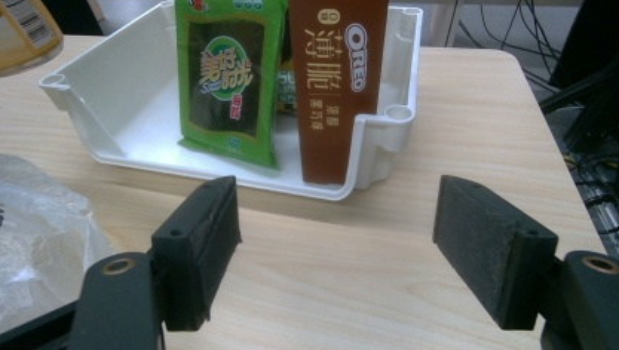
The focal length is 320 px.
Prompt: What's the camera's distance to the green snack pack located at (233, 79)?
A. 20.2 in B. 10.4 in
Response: B

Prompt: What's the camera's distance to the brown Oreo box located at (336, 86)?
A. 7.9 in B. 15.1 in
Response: A

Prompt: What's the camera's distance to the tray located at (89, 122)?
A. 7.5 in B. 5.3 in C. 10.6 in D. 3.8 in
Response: C

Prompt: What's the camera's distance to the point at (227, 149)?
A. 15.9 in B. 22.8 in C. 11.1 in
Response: C

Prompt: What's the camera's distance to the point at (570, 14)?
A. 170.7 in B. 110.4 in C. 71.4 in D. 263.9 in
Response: C

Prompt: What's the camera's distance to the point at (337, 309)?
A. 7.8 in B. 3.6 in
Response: A

